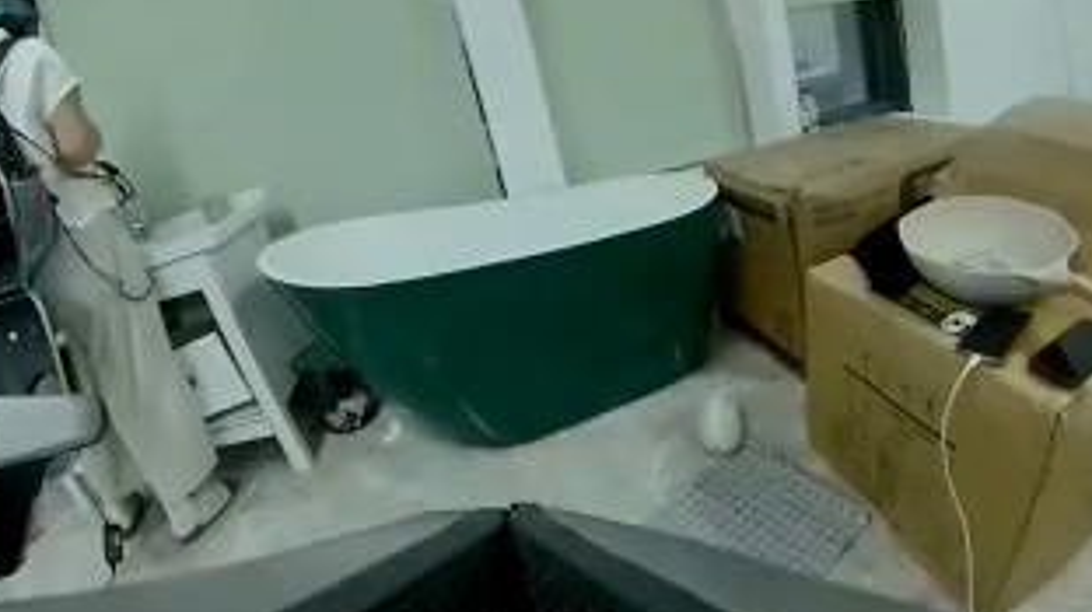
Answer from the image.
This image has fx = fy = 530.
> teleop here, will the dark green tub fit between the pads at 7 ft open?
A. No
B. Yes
B. Yes
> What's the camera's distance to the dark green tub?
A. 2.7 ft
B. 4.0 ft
B. 4.0 ft
